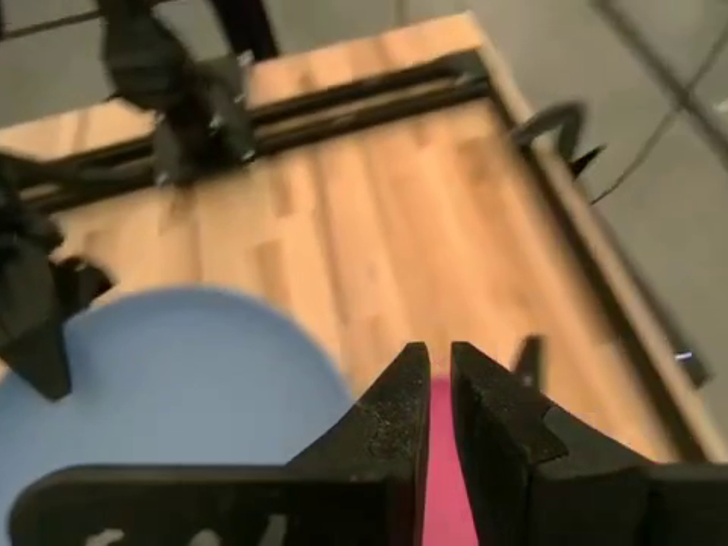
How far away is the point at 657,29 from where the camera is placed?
1.86 meters

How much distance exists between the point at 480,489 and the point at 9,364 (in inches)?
9.63

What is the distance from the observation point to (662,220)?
1447 mm

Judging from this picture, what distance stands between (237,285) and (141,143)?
0.26 m

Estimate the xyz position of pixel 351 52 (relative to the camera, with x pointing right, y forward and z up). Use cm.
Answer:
(-1.7, 71.0, 31.8)

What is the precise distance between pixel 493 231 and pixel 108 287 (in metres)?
0.38

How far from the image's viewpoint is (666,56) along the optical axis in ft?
5.85

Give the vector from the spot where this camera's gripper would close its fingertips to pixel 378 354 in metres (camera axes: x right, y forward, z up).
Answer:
(-0.003, 0.373, -0.060)

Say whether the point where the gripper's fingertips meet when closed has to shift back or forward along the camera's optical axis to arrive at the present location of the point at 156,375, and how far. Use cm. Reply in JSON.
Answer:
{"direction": "forward", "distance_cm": 13.5}

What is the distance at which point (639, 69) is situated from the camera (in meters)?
1.77

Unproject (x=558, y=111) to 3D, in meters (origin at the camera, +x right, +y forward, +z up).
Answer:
(0.223, 0.546, 0.185)

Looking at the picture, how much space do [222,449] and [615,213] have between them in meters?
1.54

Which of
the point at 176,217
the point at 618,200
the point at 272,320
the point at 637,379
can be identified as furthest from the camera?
the point at 618,200

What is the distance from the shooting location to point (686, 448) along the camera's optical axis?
15.28 inches

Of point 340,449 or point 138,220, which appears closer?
point 340,449

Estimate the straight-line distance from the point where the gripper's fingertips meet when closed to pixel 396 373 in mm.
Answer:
24

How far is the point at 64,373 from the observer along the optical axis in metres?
0.25

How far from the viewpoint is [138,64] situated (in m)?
0.50

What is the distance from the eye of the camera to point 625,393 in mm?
426

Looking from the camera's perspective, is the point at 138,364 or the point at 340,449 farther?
the point at 138,364

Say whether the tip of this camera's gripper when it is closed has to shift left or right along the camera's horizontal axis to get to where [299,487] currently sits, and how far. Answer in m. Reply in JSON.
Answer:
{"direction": "left", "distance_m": 0.023}

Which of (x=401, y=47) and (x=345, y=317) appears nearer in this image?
(x=345, y=317)

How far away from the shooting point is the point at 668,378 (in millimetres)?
413

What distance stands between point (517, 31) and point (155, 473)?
2254 millimetres

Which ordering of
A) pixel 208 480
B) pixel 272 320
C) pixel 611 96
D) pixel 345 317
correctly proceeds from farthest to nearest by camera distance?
pixel 611 96 → pixel 345 317 → pixel 272 320 → pixel 208 480

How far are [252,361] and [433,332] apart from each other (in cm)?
27.4

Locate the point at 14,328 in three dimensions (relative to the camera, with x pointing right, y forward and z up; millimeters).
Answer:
(-165, 242, -26)
